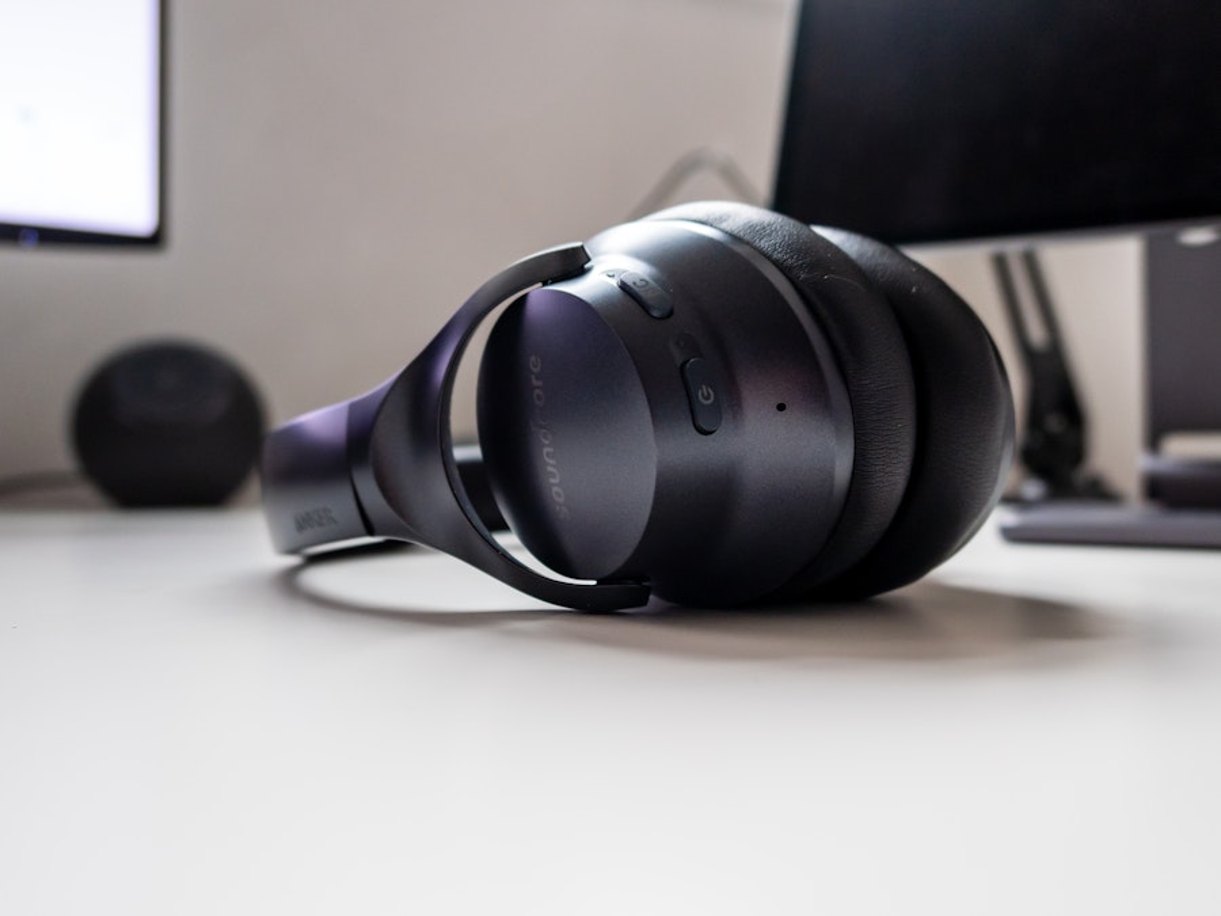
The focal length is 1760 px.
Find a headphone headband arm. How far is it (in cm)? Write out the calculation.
Position in the image: (411, 459)
Endpoints: (281, 551), (588, 261)
Apparent size = sqrt((588 - 281)^2 + (551 - 261)^2) = 422 px
Real size ≈ 10.3 cm
Distance from the camera = focal length * real size / apparent size = 1760 * 10.3 / 422 = 43.0 cm
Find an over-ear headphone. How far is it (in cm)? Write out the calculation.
Position in the image: (680, 421)
Endpoints: (267, 464), (1005, 388)
Apparent size = sqrt((1005 - 267)^2 + (464 - 388)^2) = 742 px
Real size ≈ 17.0 cm
Distance from the camera = focal length * real size / apparent size = 1760 * 17.0 / 742 = 40.3 cm
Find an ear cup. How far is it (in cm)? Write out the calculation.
Position in the image: (858, 368)
Endpoints: (790, 219), (887, 528)
Apparent size = sqrt((887 - 790)^2 + (528 - 219)^2) = 324 px
Real size ≈ 7.4 cm
Distance from the camera = focal length * real size / apparent size = 1760 * 7.4 / 324 = 40.2 cm
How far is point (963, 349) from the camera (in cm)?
41.6
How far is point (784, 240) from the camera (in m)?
0.411
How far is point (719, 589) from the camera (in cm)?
41.5
